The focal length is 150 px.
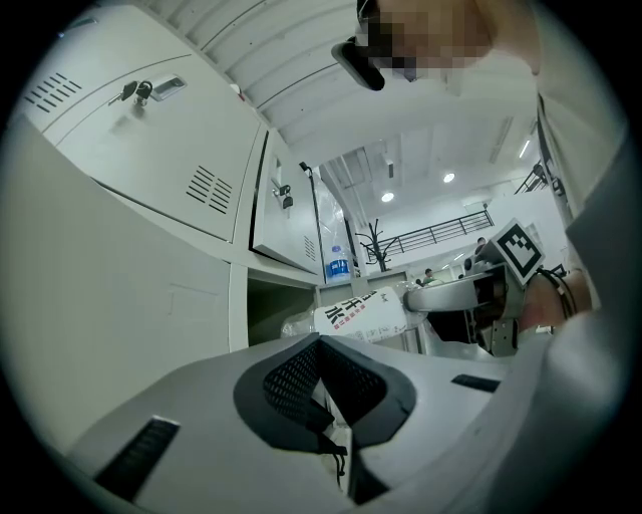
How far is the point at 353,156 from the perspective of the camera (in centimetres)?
364.4

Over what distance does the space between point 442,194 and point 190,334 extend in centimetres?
724.8

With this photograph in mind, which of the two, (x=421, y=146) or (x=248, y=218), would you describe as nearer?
(x=248, y=218)

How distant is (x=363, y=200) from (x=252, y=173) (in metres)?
5.46

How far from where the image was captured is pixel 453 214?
187.05 inches

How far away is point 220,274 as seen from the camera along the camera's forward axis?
0.17 metres

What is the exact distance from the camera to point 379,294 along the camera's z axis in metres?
0.17

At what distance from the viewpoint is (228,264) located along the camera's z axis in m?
0.19

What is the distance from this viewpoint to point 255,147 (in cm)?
30.7

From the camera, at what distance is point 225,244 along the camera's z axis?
0.19m

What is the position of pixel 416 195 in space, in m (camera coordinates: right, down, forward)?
(3.618, -2.359, 4.969)

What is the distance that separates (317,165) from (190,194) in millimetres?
1455

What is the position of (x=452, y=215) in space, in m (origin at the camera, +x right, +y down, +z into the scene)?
(5.183, -1.657, 4.764)

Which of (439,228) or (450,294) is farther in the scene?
(439,228)

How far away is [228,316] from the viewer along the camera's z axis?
16.9 centimetres

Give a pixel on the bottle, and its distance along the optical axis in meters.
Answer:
(362,312), 0.165 meters

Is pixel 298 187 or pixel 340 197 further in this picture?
pixel 340 197

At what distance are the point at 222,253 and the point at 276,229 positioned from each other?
0.12 meters
